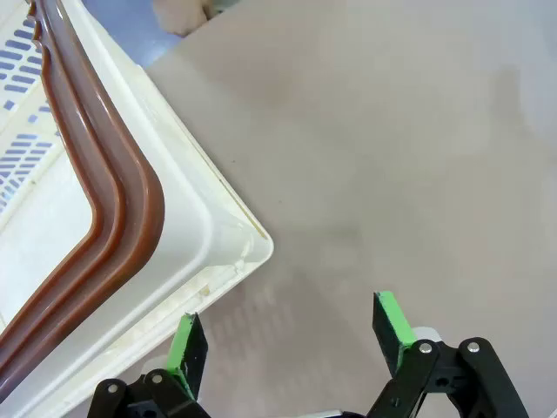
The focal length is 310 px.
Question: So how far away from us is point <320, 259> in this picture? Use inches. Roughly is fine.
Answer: Around 10 inches

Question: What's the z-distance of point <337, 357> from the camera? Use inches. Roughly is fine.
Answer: Around 10 inches

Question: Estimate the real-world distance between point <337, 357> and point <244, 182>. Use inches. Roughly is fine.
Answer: Around 7 inches

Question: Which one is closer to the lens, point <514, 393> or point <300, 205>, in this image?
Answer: Point <514, 393>

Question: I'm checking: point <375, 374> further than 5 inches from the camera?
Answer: Yes

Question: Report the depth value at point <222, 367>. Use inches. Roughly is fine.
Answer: Around 10 inches

